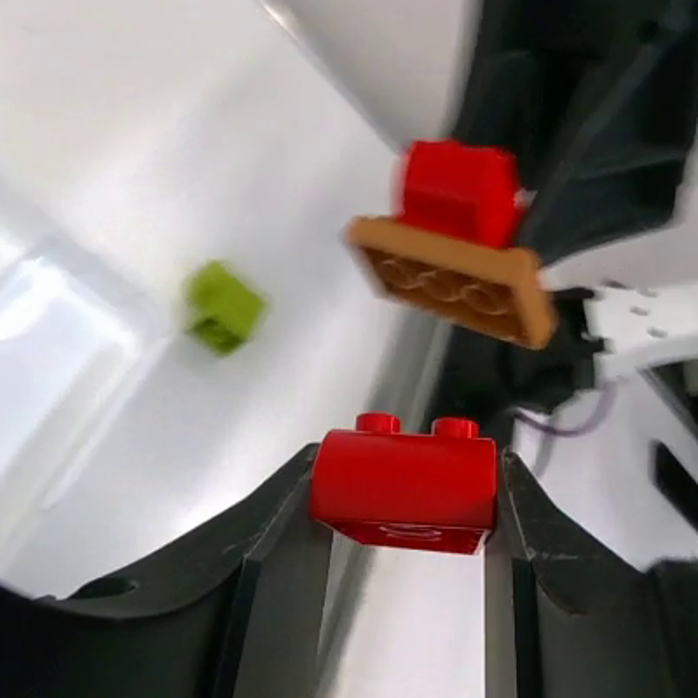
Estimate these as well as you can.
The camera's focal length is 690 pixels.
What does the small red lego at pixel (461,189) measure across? approx. 3.3cm
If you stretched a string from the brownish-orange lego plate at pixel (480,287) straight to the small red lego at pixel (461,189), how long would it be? approx. 2.7cm
